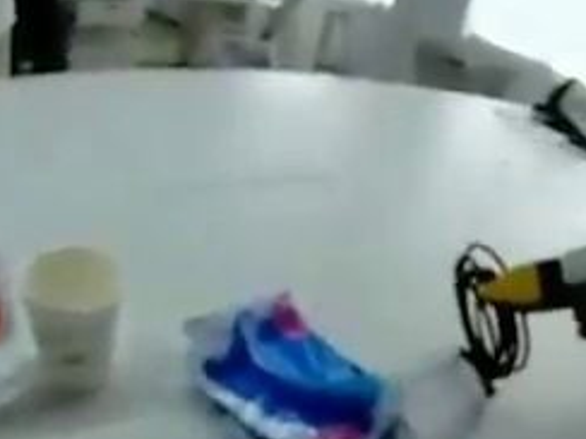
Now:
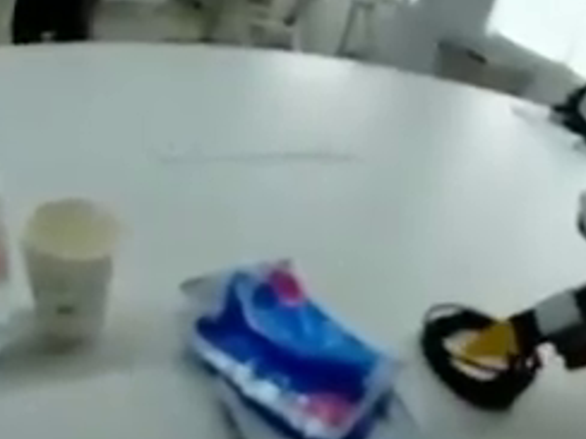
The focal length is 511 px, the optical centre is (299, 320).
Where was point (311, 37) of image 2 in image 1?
[287, 51]
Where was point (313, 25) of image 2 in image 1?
[289, 38]
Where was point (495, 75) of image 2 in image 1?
[474, 78]
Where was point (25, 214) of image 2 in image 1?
[24, 267]
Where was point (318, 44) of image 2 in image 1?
[295, 58]
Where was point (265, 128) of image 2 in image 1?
[252, 153]
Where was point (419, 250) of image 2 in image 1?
[413, 269]
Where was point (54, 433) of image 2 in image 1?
out of view
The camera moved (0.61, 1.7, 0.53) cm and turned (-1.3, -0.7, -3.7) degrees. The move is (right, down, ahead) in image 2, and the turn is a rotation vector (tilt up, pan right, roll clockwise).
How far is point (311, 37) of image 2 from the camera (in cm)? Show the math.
In image 1: (287, 51)
Lens distortion: too large to triangulate
Depth ≈ 316.2 cm
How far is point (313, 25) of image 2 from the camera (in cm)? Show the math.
In image 1: (289, 38)
Lens distortion: too large to triangulate
Depth ≈ 309.9 cm
